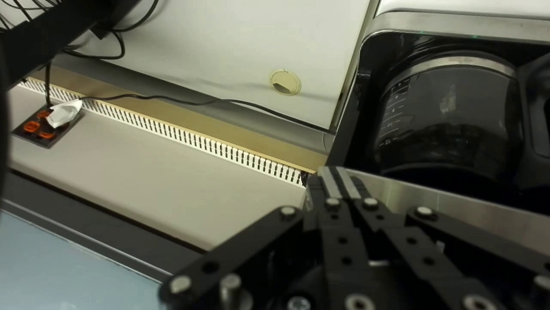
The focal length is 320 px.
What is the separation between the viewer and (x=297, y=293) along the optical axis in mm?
87

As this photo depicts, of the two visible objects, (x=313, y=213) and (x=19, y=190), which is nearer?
(x=313, y=213)

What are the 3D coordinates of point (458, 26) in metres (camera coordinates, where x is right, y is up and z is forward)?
(0.178, 0.125, 0.306)

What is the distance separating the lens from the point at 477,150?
0.795ft

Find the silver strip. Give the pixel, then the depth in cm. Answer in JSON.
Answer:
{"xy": [455, 200], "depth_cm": 17.9}

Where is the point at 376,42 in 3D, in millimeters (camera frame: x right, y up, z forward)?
(106, 119, 332)

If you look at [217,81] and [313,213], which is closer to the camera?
[313,213]

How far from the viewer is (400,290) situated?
0.284 ft

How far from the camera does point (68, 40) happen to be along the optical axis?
2.117 feet

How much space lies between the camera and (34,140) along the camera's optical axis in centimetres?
73.9

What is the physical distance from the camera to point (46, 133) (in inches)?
29.46

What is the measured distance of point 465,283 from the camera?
78 millimetres

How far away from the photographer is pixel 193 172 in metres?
0.714

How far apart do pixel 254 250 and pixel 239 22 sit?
601 mm

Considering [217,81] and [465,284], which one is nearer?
[465,284]

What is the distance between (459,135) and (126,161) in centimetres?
68.1

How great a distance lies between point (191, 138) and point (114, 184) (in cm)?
19.4

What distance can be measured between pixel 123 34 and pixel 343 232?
84.0 centimetres
